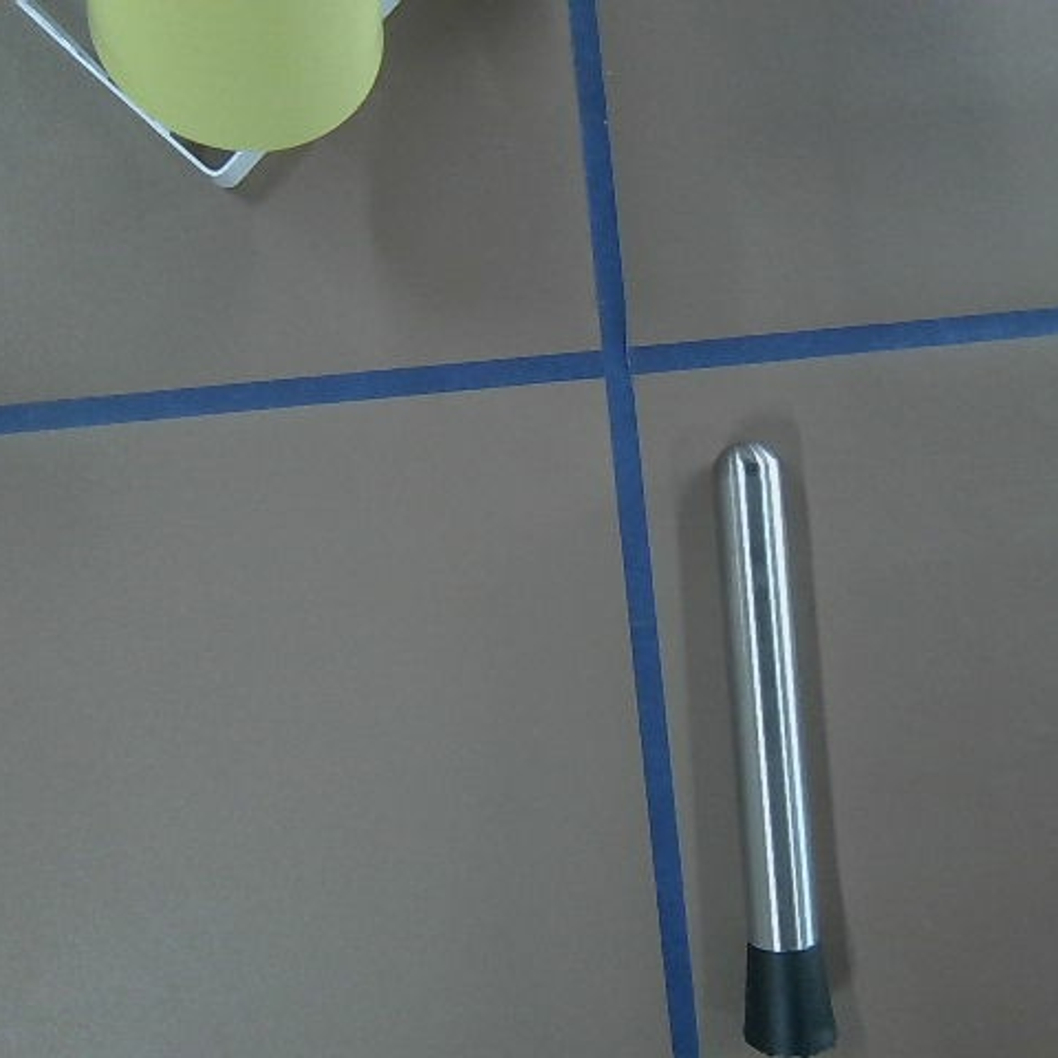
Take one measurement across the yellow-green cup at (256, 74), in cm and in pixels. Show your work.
Real size ≈ 6.8 cm
Endpoints: (111, 74), (375, 74)
Size in pixels = 375 − 111 = 264 px
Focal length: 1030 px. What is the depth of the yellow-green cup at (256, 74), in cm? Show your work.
Depth = focal length × real size ÷ size in pixels = 1030 × 6.8 ÷ 264 = 26.5 cm
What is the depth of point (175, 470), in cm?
35.8
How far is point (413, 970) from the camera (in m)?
0.37
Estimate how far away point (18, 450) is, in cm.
35.5
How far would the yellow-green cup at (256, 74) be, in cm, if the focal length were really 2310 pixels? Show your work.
Depth = focal length × real size ÷ size in pixels = 2310 × 6.8 ÷ 264 = 59.5 cm
